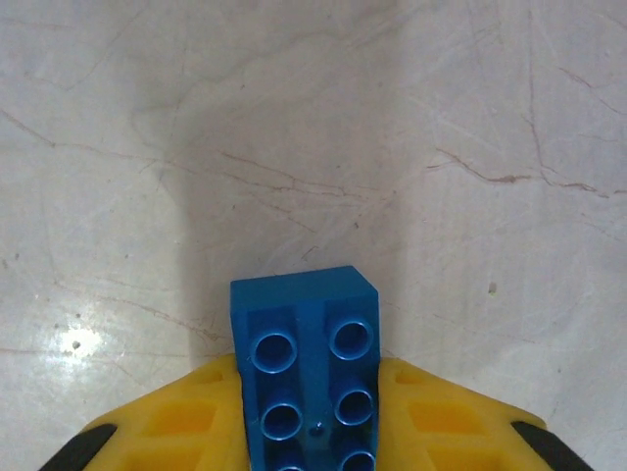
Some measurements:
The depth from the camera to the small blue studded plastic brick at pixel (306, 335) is 8 cm.
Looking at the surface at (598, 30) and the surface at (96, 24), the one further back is the surface at (598, 30).
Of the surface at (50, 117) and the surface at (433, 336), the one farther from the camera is the surface at (433, 336).
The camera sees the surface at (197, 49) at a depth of 8 cm.
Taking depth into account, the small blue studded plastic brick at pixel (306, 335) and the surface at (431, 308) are 4 cm apart.
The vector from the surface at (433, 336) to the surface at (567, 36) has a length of 9 cm.
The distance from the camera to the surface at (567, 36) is 10 cm.
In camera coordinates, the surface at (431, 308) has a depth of 11 cm.
